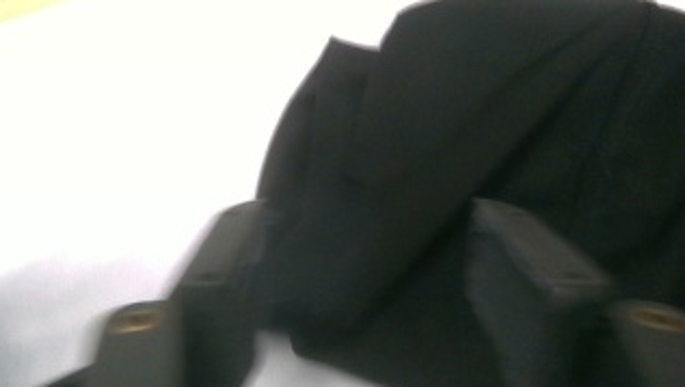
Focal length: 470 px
closer to viewer the garment at column 515, row 132 vs point column 137, row 327: point column 137, row 327
point column 422, row 5 depth estimate (cm): 21.2
point column 519, row 22 z-depth (cm): 19.7
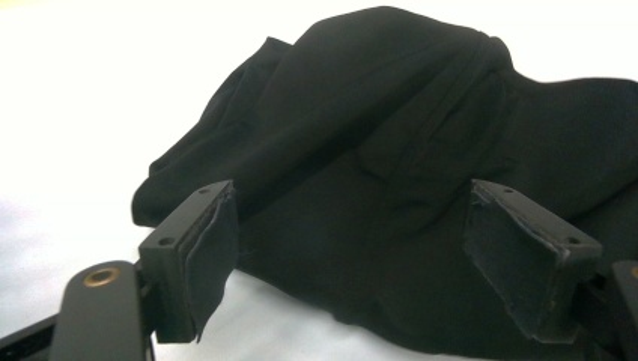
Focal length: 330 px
closer to viewer point column 306, row 315 vs point column 583, row 71: point column 306, row 315
point column 262, row 324 depth estimate (cm): 12.4
point column 80, row 101 z-depth (cm): 17.1
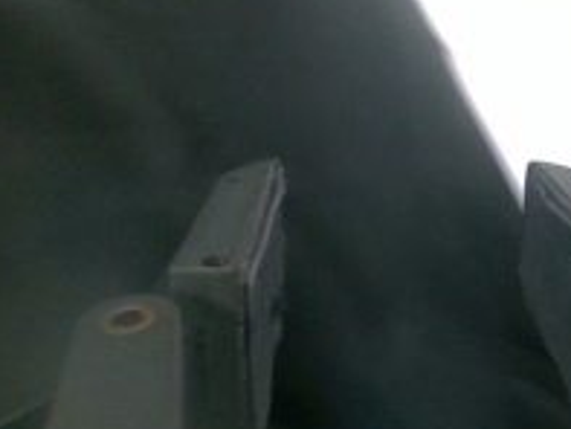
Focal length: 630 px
the dark cloth at column 24, row 85 depth estimate (cm): 16.8
point column 479, row 386 z-depth (cm): 10.3
